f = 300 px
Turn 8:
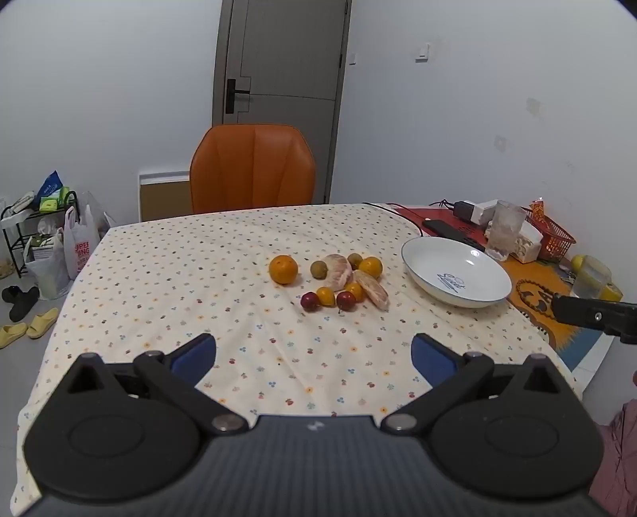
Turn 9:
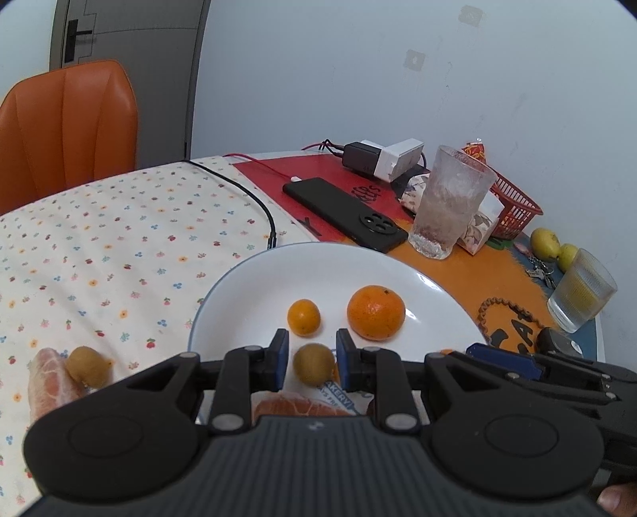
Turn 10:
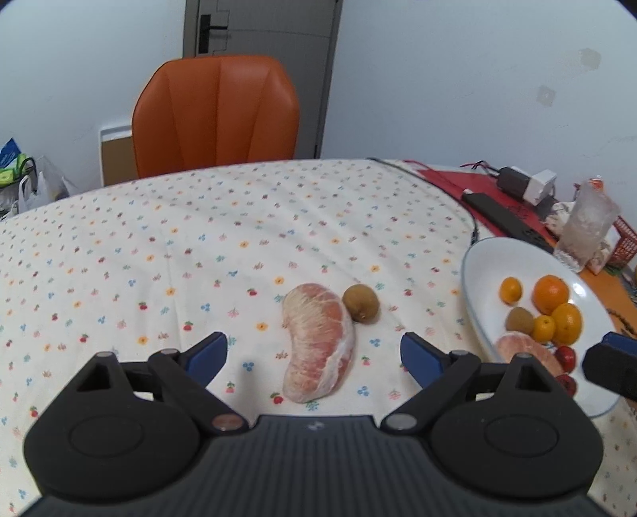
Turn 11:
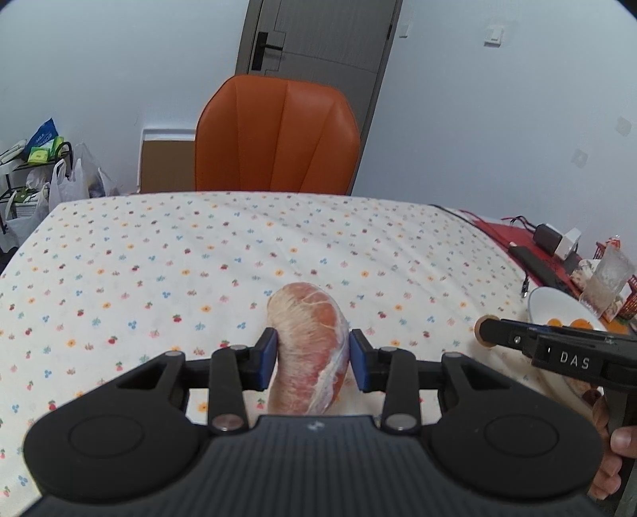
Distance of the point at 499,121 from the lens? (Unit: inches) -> 34.2
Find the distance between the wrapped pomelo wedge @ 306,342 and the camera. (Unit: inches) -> 5.5
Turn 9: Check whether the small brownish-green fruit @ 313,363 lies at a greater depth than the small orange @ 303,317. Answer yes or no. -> no
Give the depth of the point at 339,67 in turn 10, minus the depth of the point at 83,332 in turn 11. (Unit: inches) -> 50.8
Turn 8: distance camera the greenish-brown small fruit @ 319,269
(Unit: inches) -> 17.8
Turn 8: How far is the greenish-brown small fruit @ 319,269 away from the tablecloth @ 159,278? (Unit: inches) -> 9.8
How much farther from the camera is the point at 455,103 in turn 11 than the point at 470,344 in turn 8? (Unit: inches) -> 28.6
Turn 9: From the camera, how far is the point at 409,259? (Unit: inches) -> 13.1
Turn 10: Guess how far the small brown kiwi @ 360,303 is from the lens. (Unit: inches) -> 8.1
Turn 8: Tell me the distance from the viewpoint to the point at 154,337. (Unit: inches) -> 12.3
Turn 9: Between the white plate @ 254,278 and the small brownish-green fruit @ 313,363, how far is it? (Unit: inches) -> 2.9
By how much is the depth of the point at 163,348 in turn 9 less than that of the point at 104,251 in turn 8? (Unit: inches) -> 11.3
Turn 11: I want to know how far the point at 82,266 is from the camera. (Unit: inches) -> 8.9
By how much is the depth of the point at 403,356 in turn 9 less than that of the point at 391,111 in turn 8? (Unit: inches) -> 47.4
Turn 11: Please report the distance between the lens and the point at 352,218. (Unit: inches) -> 16.2
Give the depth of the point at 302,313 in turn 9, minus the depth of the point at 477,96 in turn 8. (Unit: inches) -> -27.2
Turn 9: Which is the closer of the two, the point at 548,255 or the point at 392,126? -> point at 548,255
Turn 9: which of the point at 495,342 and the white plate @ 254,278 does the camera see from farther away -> point at 495,342
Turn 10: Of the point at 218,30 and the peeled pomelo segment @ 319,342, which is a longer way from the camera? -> point at 218,30
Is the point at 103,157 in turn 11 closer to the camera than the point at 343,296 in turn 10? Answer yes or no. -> no
